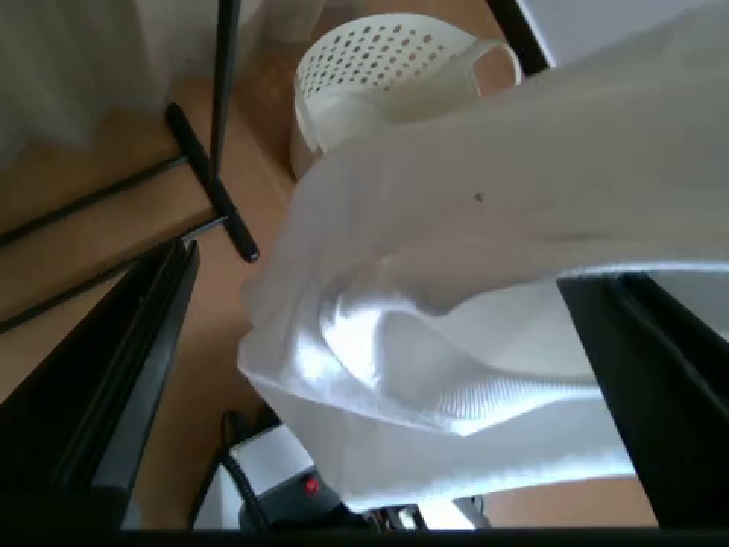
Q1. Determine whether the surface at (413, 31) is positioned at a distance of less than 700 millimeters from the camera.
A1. No.

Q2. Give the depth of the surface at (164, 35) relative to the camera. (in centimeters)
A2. 96.6 centimeters.

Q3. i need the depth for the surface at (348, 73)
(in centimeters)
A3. 114.8 centimeters.

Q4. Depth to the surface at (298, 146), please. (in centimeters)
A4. 102.5 centimeters.

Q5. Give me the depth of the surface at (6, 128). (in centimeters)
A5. 96.7 centimeters.

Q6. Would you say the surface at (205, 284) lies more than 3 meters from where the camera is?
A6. No.

